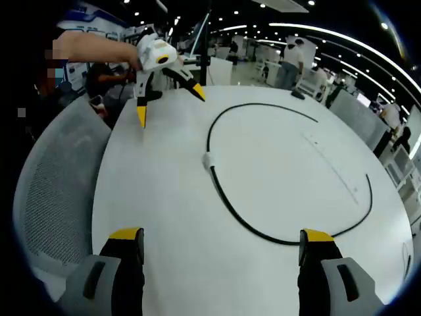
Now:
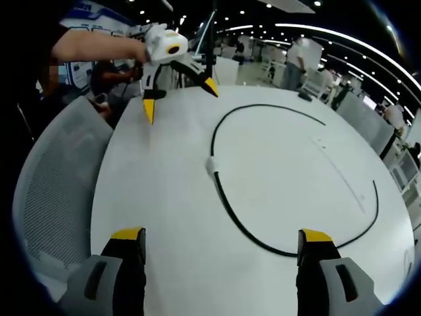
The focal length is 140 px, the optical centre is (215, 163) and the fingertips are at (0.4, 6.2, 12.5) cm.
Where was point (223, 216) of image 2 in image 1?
[221, 209]
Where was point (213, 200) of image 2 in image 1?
[210, 194]
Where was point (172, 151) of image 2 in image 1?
[169, 148]
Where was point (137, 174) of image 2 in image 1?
[134, 171]
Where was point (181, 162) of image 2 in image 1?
[178, 158]
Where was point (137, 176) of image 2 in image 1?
[134, 172]
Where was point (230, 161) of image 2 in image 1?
[226, 157]
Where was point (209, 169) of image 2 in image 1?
[205, 164]
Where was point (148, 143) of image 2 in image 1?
[146, 143]
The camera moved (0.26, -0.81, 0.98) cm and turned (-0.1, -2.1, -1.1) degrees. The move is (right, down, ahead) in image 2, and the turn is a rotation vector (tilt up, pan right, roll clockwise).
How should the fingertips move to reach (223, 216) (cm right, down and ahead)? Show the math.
In image 1: (221, 209)
Lens distortion: small
With the camera's turn undone = (221, 209) rotated by (0.1, 2.1, 1.1) degrees = (225, 209)
Parallax in y = 209 - 216 = -7 px, too small to triangulate
Estimated depth ~ 19.4 cm
Right of the camera ~ 1.2 cm
Down from the camera ~ 7.8 cm
Offset = (right, down, depth) - fingertips = (1.2, 7.8, 19.4) - (0.4, 6.2, 12.5) = (0.8, 1.6, 6.9) cm
Would the fingertips close on that exact spot? no
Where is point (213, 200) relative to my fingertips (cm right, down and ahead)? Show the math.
In image 1: (210, 194)
Lens distortion: small
With the camera's turn undone = (210, 194) rotated by (0.1, 2.1, 1.1) degrees = (215, 194)
Parallax in y = 194 - 200 = -6 px, too small to triangulate
Estimated depth ~ 21.2 cm
Right of the camera ~ -0.3 cm
Down from the camera ~ 5.8 cm
Offset = (right, down, depth) - fingertips = (-0.3, 5.8, 21.2) - (0.4, 6.2, 12.5) = (-0.7, -0.4, 8.7) cm
Would the fingertips close on that exact spot? no
